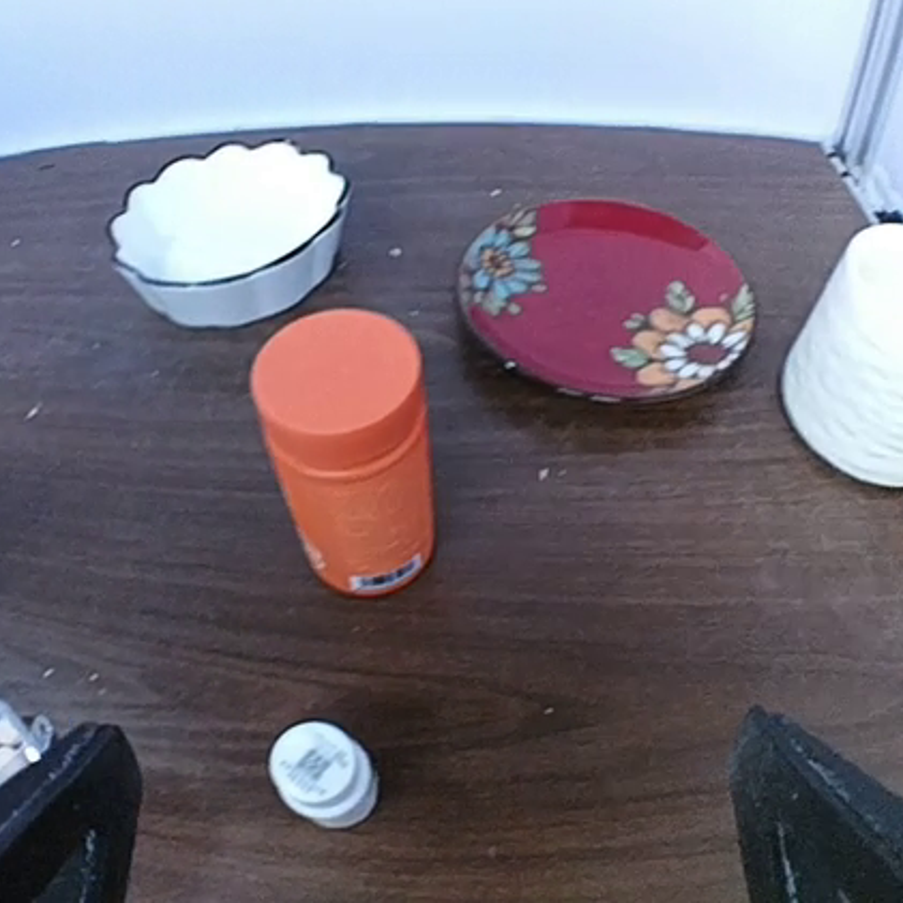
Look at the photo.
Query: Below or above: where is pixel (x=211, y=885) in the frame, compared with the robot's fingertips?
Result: Below.
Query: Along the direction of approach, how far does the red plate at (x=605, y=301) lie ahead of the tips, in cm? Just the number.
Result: 30.1
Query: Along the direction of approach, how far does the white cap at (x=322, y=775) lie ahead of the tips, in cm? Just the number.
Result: 6.5
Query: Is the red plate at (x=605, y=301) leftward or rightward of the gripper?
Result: right
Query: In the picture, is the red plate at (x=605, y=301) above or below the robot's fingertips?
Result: Above.
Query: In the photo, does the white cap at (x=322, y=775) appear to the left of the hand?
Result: Yes.
